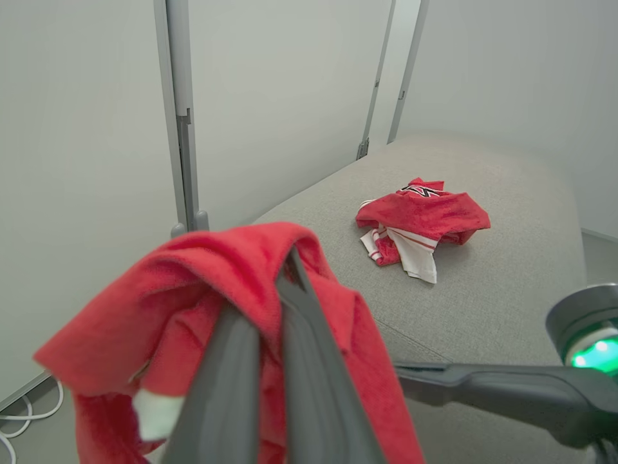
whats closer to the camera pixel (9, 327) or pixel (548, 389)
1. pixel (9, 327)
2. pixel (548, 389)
2
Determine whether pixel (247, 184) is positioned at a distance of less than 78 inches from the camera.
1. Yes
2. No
1
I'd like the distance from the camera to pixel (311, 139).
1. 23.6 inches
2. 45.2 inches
2
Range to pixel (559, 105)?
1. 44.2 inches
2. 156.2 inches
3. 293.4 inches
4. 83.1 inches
1
